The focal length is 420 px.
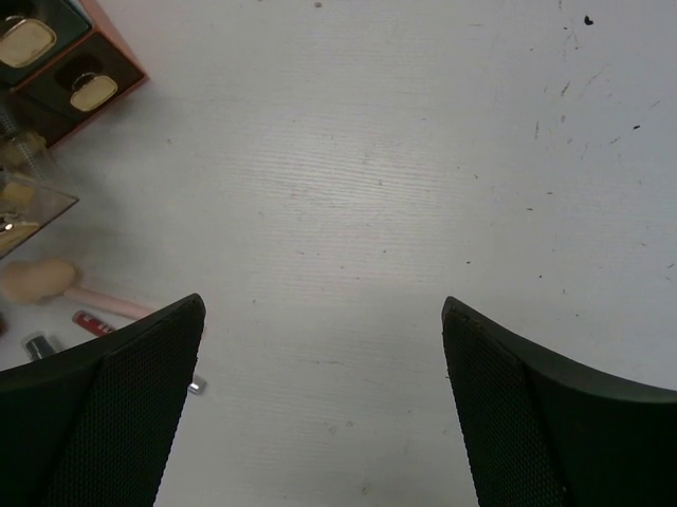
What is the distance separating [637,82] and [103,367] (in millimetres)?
439

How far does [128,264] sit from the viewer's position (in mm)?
377

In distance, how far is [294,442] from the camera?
349 millimetres

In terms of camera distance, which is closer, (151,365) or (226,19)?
(151,365)

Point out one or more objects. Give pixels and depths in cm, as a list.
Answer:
- sponge (39, 281): 35.1 cm

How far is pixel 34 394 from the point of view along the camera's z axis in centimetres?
6.7

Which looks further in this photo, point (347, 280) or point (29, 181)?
point (347, 280)

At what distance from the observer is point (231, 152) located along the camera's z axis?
1.240ft

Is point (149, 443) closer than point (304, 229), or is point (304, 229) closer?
point (149, 443)

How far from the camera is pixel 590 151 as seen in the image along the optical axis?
13.71 inches

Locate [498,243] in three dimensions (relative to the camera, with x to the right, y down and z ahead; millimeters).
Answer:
(135, -14, 349)

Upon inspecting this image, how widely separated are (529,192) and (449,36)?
0.158 metres

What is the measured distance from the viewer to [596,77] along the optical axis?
354mm

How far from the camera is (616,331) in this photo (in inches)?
13.12

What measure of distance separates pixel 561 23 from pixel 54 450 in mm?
450

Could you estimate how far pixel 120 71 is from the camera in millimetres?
361

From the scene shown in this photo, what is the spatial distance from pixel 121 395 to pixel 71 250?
1.162 feet

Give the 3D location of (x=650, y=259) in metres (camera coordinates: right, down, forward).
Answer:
(0.255, 0.000, 0.336)
